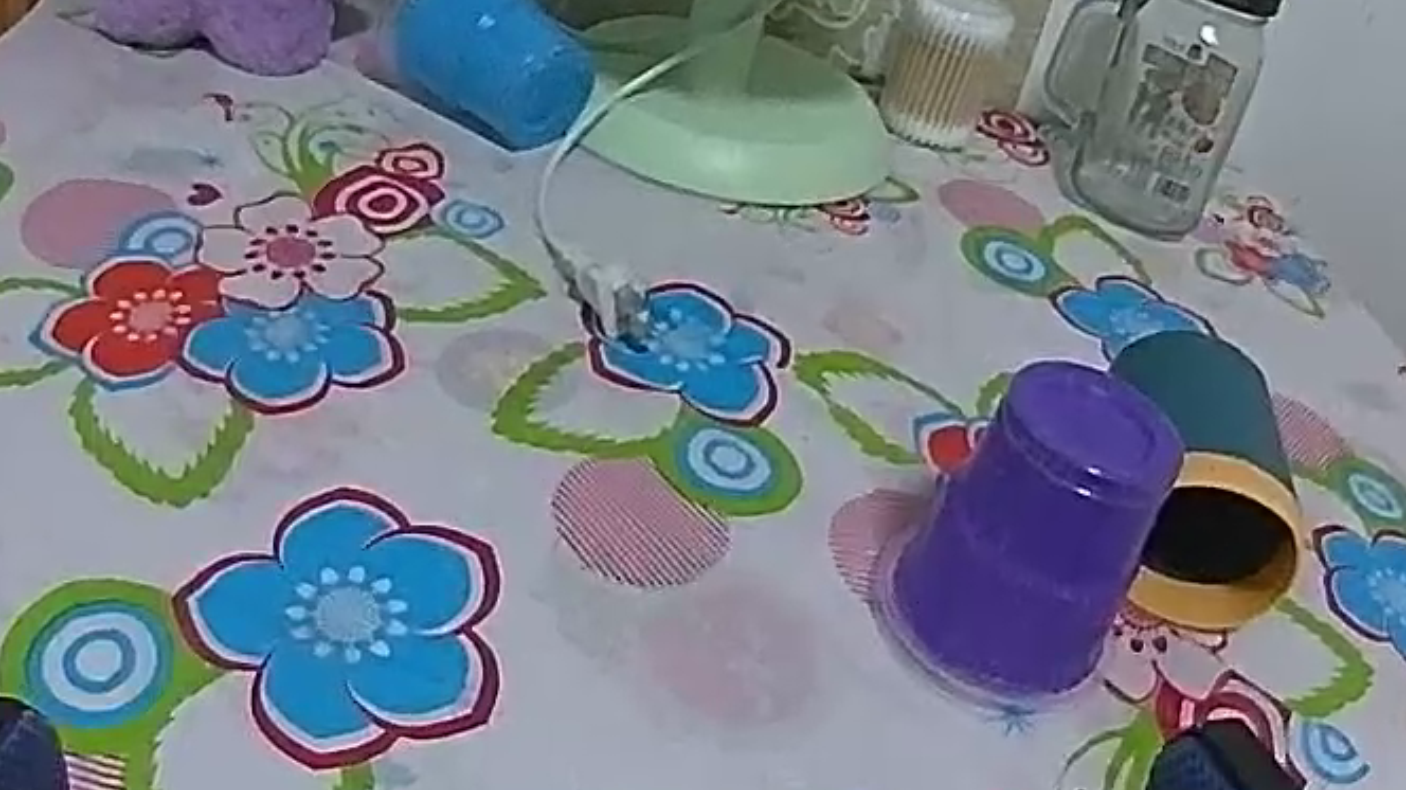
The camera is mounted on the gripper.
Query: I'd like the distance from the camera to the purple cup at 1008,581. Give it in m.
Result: 0.328 metres
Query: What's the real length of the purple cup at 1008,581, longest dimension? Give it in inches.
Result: 3.7 inches
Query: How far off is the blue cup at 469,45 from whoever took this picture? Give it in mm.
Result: 554 millimetres
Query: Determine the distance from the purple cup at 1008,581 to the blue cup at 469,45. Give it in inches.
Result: 13.3 inches
